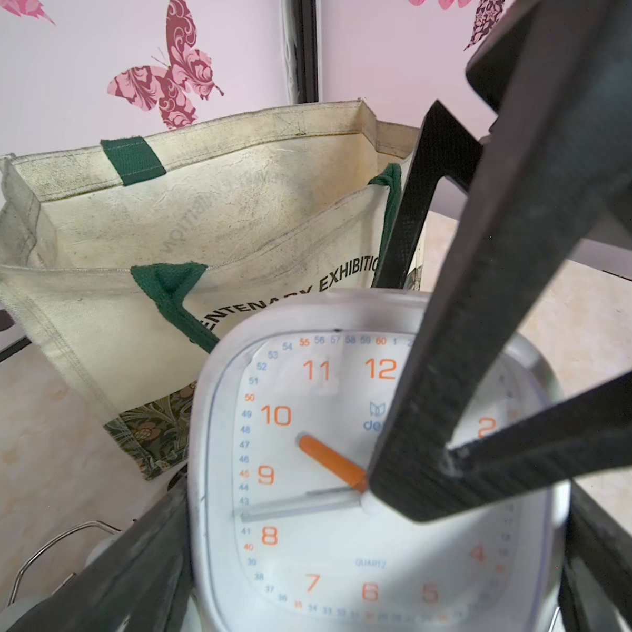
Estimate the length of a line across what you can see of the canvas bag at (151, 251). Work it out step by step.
Real size ≈ 31.1 cm
Opposite edges: (43, 352), (310, 104)
Apparent size = sqrt((310 - 43)^2 + (352 - 104)^2) = 364 px
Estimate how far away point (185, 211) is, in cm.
33.7
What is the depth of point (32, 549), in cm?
28.6
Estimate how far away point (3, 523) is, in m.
0.30
